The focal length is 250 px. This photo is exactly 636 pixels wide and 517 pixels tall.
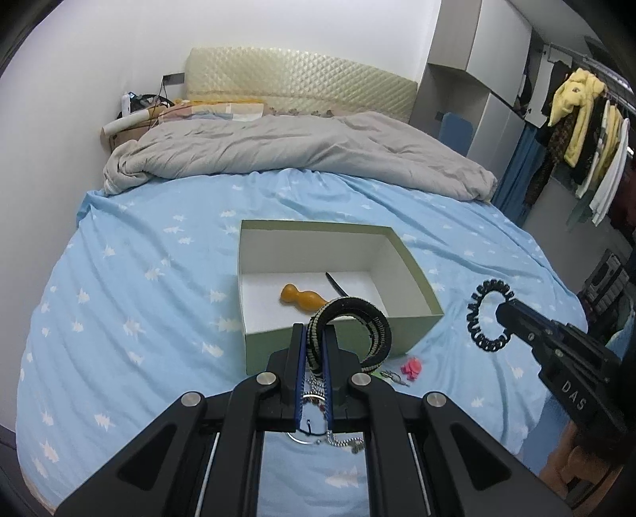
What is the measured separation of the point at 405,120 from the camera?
1692 millimetres

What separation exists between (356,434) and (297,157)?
72.0cm

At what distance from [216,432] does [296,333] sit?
0.059 m

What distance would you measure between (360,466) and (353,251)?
1.078 ft

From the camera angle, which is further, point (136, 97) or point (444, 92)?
point (444, 92)

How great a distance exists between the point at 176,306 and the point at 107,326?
0.126 m

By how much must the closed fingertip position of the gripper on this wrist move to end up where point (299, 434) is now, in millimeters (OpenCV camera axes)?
(-15, 161, 110)

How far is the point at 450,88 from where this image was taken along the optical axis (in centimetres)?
151.0

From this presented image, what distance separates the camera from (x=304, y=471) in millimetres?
204

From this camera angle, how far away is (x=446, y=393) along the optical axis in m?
0.295

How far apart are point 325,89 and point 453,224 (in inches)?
55.22

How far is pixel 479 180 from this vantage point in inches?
35.74

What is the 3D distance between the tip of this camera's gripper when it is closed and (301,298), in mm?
239

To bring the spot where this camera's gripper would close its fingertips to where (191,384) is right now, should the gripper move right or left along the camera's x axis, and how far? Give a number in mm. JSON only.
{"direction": "left", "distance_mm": 150}

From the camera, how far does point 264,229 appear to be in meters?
0.343

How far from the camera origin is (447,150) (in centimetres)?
104.3

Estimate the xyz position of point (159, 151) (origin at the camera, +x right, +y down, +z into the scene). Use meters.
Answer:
(-0.460, -0.347, 0.572)

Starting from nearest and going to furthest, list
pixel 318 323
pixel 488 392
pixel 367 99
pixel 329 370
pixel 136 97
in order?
pixel 329 370 < pixel 318 323 < pixel 488 392 < pixel 136 97 < pixel 367 99

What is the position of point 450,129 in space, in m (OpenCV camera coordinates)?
(1.023, -1.016, 1.395)

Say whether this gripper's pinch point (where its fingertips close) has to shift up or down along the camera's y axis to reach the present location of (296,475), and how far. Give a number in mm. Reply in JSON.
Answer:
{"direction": "down", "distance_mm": 196}

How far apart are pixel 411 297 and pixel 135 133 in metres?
1.615

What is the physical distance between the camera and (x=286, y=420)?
6.5 cm

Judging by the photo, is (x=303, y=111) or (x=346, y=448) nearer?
(x=346, y=448)

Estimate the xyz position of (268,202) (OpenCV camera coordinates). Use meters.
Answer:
(-0.106, -0.156, 0.571)

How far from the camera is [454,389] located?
300mm

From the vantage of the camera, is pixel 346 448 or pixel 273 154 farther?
pixel 273 154

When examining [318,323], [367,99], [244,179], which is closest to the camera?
[318,323]
